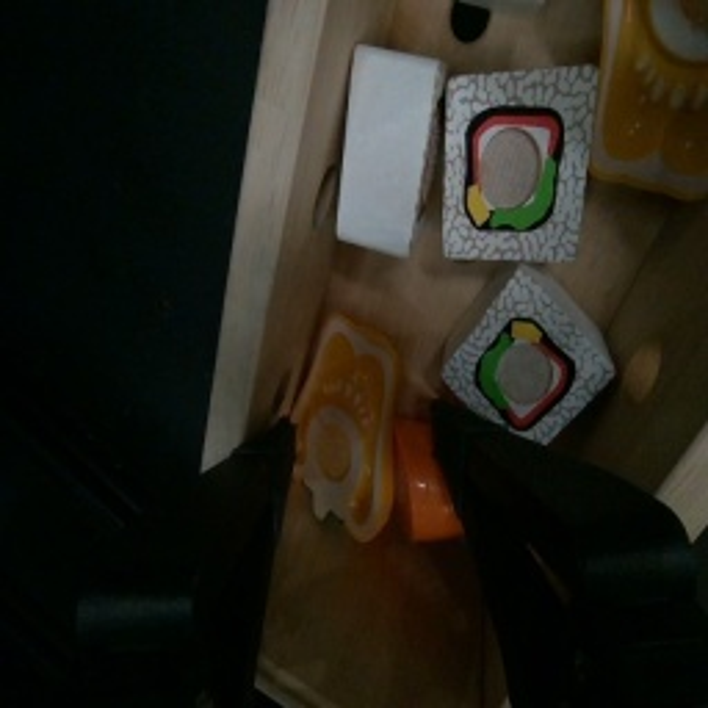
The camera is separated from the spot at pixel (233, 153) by 6.2 inches.
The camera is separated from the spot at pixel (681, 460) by 3.2 inches.
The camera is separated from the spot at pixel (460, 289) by 5.3 inches.
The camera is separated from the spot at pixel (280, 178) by 3.3 inches.
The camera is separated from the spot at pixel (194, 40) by 5.8 inches.
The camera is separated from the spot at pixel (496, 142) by 4.0 inches.
